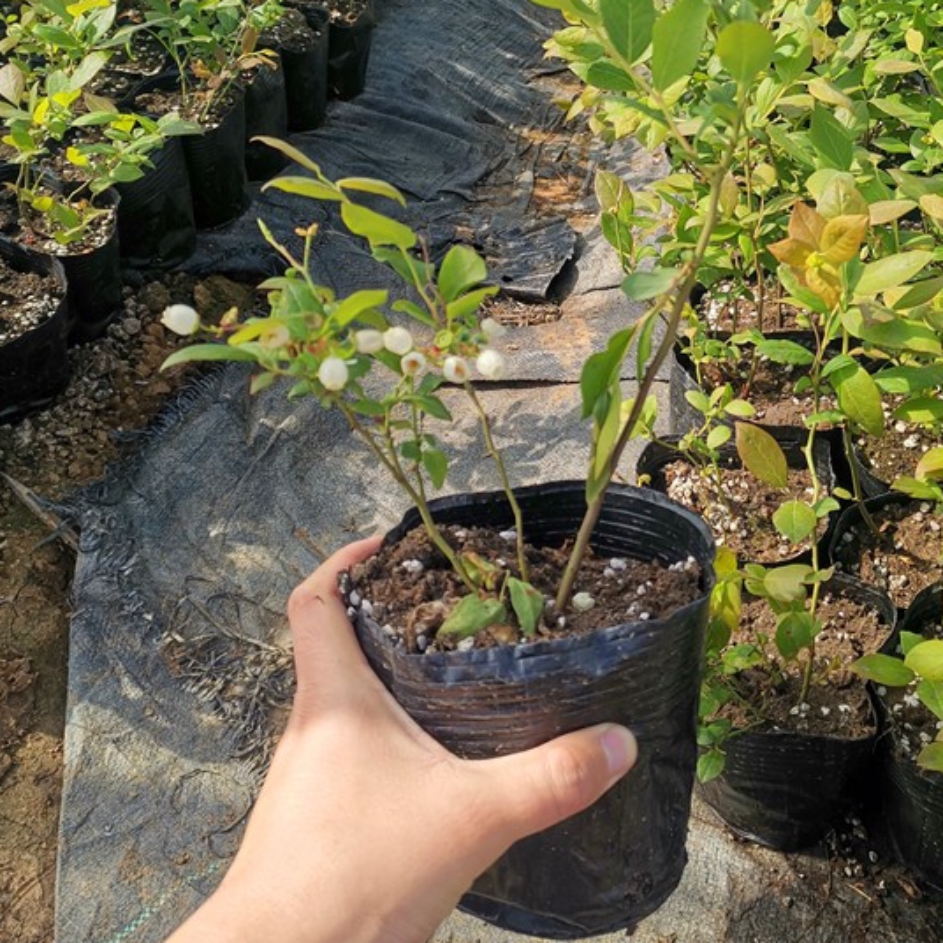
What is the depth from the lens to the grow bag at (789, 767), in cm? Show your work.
Opposite edges: (888, 600), (736, 837)
Real span across the line of sight ~ 18.5 cm
Span in the image = sqrt((888 - 736)**2 + (837 - 600)**2) = 282 px
Focal length ~ 1230 px
Distance from the camera = focal length * real span / span in the image = 1230 * 18.5 / 282 = 80.7 cm
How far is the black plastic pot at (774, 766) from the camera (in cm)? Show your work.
Opposite edges: (888, 600), (736, 837)
Real span across the line of sight ~ 18.5 cm
Span in the image = sqrt((888 - 736)**2 + (837 - 600)**2) = 282 px
Distance from the camera = focal length * real span / span in the image = 1230 * 18.5 / 282 = 80.7 cm
